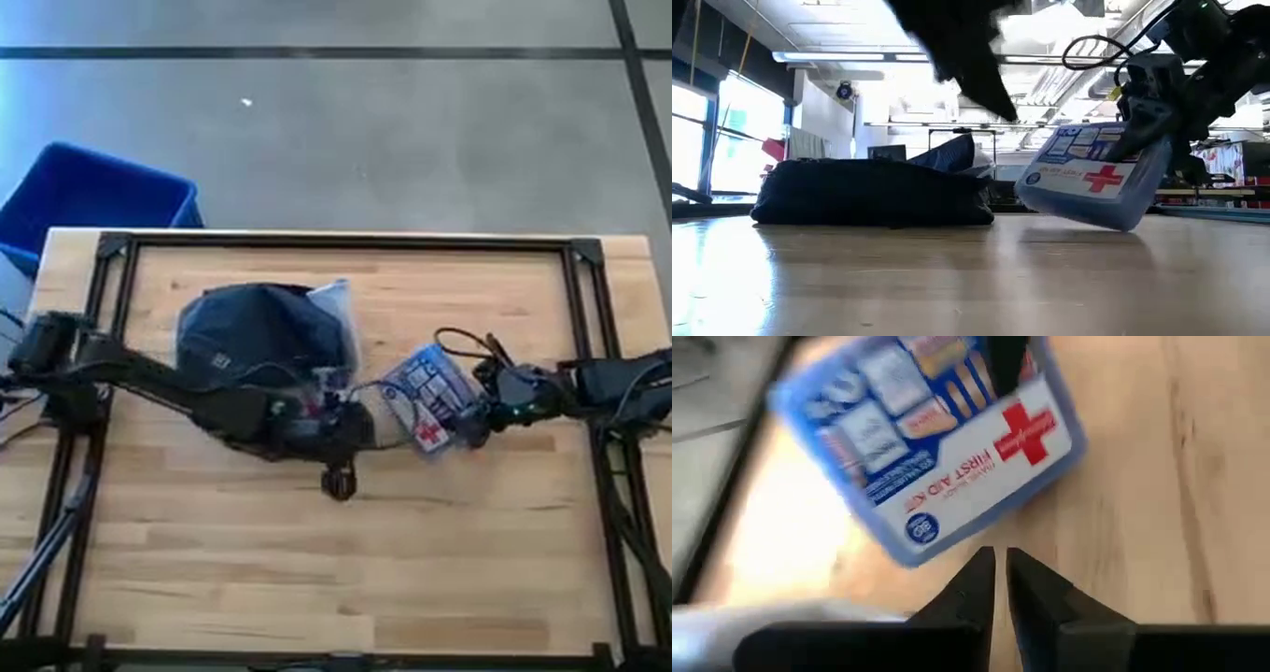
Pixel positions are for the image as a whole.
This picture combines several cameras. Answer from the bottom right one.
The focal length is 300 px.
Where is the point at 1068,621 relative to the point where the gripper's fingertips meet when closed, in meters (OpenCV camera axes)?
(0.008, 0.003, -0.052)

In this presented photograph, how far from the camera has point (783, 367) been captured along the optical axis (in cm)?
46.7

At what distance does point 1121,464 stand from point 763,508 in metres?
0.39

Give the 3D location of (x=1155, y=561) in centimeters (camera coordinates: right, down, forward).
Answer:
(11.5, 3.4, 18.9)

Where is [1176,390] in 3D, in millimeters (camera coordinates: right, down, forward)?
(153, -88, 226)

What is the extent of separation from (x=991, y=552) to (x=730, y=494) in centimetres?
43.1

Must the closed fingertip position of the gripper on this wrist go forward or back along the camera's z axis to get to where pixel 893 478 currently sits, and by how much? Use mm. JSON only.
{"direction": "forward", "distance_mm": 60}

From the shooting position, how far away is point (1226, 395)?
0.21 metres

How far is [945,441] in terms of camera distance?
0.17 m

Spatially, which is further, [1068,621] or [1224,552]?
[1224,552]

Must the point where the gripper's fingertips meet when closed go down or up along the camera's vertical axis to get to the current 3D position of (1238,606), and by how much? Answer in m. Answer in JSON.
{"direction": "down", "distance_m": 0.036}

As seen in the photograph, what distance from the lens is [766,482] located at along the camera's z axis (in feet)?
1.24

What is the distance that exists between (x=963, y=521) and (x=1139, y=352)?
21.1cm

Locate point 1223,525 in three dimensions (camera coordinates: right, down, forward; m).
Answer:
(0.153, 0.012, 0.183)

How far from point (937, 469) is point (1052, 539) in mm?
101

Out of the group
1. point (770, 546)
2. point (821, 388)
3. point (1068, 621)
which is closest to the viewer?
point (1068, 621)

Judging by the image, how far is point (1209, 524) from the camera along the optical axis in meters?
0.19

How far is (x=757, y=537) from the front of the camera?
1.123ft

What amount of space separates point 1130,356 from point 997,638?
9.86 inches

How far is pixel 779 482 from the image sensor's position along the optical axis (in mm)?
367

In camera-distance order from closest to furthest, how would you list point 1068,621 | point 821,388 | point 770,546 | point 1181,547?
point 1068,621 → point 821,388 → point 1181,547 → point 770,546

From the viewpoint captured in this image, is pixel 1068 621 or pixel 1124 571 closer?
pixel 1068 621

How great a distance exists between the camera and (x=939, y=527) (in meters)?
0.18

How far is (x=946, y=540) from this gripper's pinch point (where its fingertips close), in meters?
0.08

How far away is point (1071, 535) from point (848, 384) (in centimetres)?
16.8

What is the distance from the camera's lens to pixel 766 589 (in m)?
0.31

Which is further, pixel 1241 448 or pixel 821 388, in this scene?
pixel 1241 448
